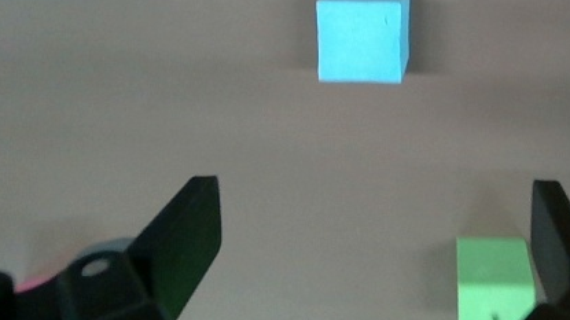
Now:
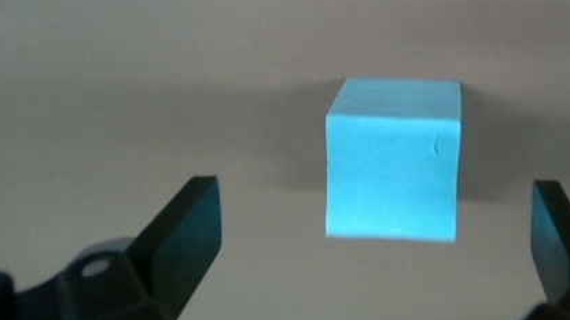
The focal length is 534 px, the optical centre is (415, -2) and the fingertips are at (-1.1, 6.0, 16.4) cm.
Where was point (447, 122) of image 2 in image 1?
[392, 4]
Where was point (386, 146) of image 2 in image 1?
[355, 19]
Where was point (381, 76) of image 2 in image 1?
out of view
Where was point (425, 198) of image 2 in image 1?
[380, 54]
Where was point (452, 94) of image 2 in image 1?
out of view
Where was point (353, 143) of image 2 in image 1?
[334, 17]
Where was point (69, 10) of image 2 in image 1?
out of view
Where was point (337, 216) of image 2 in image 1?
[325, 67]
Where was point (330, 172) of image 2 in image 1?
[320, 38]
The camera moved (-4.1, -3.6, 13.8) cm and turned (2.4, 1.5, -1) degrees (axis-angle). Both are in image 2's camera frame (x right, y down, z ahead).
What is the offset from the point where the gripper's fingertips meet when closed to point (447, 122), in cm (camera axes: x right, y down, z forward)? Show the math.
Match in image 1: (392, 4)
Lens distortion: small
Corrected for the turn = (392, 4) rotated by (-2.4, -1.5, 1) degrees = (378, 26)
Shift in y = 26 - 122 = -96 px
Pixels from centre = 26 - (-2) = 28 px
Depth = (focal length * move down - pixels from centre * move ahead) / shift = (534 * (-3.6) - 28 * 13.8) / (-96) = (-1922.4 - 386.4) / (-96) = -2308.8 / (-96) = 24.1 cm
Right of the camera = (x - centre x) * depth / focal length = (447 - 415) * 24.1 / 534 = 1.4 cm
Down from the camera = (y - centre y) * depth / focal length = (122 - (-2)) * 24.1 / 534 = 5.6 cm
From the fingertips = (right, down, depth) - fingertips = (1.4, 5.6, 24.1) - (-1.1, 6.0, 16.4) = (2.5, -0.4, 7.7) cm
Would closing now pinch that exact spot? no
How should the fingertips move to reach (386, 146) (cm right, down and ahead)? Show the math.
Match in image 1: (355, 19)
Lens distortion: small
Corrected for the turn = (355, 19) rotated by (-2.4, -1.5, 1) degrees = (340, 40)
Shift in y = 40 - 146 = -106 px
Pixels from centre = 40 - (-2) = 42 px
Depth = (focal length * move down - pixels from centre * move ahead) / shift = (534 * (-3.6) - 42 * 13.8) / (-106) = (-1922.4 - 579.6) / (-106) = -2502 / (-106) = 23.6 cm
Right of the camera = (x - centre x) * depth / focal length = (386 - 415) * 23.6 / 534 = -1.3 cm
Down from the camera = (y - centre y) * depth / focal length = (146 - (-2)) * 23.6 / 534 = 6.5 cm
From the fingertips = (right, down, depth) - fingertips = (-1.3, 6.5, 23.6) - (-1.1, 6.0, 16.4) = (-0.2, 0.5, 7.2) cm
Would closing now pinch that exact spot? no
